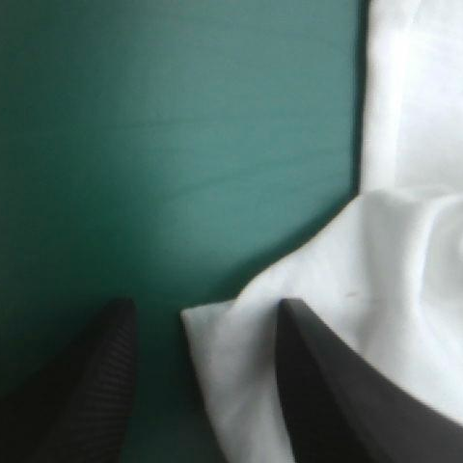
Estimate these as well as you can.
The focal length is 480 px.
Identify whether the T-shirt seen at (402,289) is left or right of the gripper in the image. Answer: right
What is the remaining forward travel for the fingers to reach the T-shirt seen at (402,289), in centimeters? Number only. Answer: 1.5
